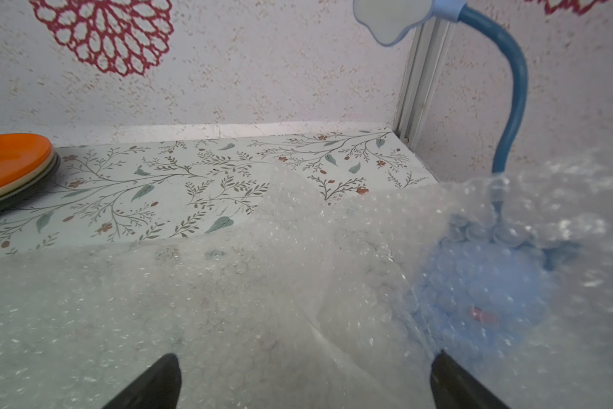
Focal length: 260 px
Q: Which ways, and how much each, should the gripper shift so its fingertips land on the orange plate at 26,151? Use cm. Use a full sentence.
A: Your fingertips get to the orange plate if you move the hand 34.7cm to the left, 2.4cm up and 25.2cm forward.
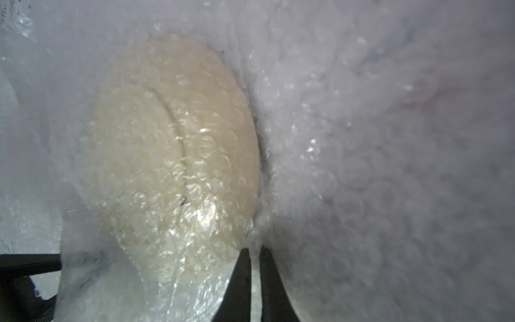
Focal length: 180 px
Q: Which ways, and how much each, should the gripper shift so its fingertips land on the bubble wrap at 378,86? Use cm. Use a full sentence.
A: Your fingertips get to the bubble wrap at 378,86 if you move the hand 4.7cm to the right, 8.0cm up and 1.1cm forward.
